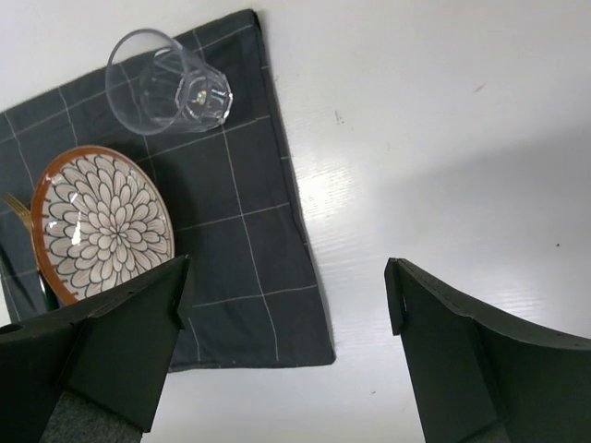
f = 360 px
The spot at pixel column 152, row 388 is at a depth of 11.5 cm.
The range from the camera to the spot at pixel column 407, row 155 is 32.6 cm.
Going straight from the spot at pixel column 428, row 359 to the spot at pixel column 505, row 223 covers 24.9 cm.
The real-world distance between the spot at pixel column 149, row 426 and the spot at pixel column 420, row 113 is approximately 29.9 cm.
